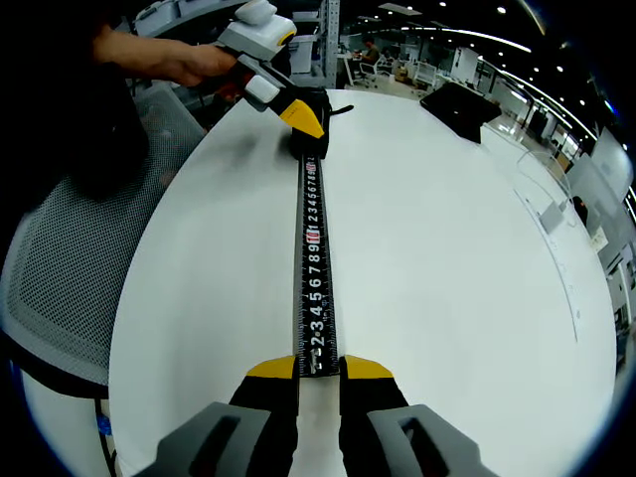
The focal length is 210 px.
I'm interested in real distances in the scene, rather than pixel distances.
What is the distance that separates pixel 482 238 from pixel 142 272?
370mm

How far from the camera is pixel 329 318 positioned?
123 millimetres

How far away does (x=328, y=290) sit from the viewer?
13.5 cm

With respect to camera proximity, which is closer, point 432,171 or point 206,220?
point 206,220

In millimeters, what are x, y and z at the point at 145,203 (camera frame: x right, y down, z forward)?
(-249, -70, 217)

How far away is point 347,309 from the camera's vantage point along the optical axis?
0.149 metres

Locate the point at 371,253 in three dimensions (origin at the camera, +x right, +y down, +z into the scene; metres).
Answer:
(0.043, 0.001, 0.175)

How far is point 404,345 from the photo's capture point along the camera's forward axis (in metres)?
0.134

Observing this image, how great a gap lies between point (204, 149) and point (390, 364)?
1.239 ft

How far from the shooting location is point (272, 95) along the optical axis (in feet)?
0.493

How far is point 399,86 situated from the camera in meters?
3.008

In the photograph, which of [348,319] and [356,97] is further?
[356,97]

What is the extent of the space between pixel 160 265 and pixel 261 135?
251 millimetres

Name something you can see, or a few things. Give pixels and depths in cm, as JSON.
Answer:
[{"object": "case", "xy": [311, 144], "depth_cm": 22.9}, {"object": "blade", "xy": [313, 239], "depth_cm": 16.3}]

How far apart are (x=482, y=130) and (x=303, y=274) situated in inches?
27.90

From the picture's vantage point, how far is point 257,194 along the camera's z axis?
0.211 m

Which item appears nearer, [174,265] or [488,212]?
[174,265]

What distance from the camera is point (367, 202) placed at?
0.208m
